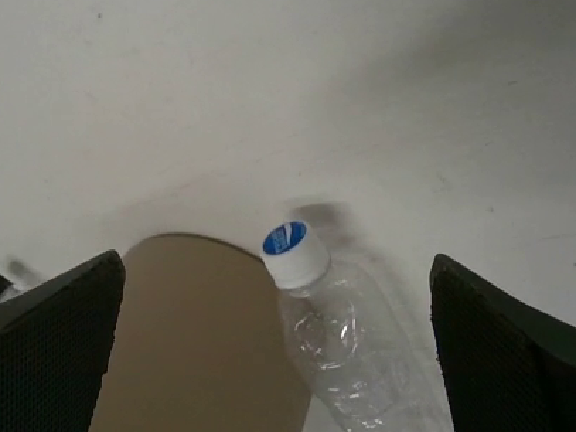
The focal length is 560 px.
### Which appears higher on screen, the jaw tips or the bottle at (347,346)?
the jaw tips

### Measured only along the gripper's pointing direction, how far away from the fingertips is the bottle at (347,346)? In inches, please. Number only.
2

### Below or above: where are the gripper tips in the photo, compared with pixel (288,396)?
above

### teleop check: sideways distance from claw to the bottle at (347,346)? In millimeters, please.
right 33

